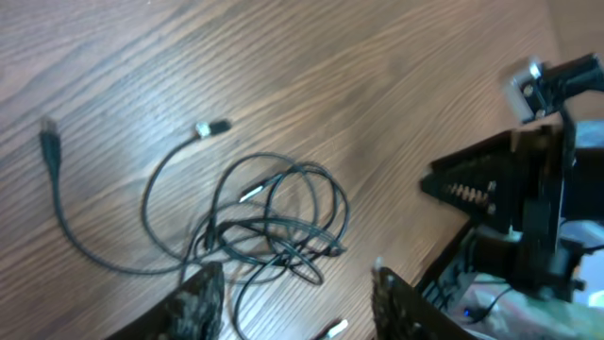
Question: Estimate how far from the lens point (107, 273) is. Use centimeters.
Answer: 28.1 cm

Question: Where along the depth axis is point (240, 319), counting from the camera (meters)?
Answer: 0.346 m

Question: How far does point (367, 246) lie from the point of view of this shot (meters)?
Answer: 0.438 m

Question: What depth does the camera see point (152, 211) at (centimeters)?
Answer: 30.0 cm

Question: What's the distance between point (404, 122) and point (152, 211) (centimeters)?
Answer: 36.7 cm

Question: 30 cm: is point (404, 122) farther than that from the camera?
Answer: yes

